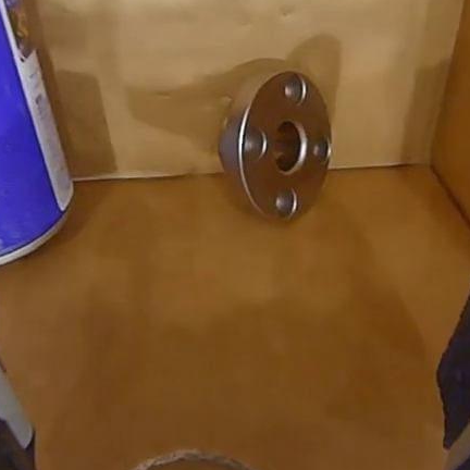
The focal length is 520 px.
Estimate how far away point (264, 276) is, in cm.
17.5
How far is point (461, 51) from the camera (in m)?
0.194
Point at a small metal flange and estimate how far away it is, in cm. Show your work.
Position in the image: (276, 131)
Endpoints: (259, 211), (294, 70)
Size in pixels = √((294 − 259)² + (211 − 70)²) = 145 px
Actual size ≈ 5.3 cm
Distance = focal length × actual size / size in pixels = 520 × 5.3 / 145 = 19.0 cm
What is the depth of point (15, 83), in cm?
15.6
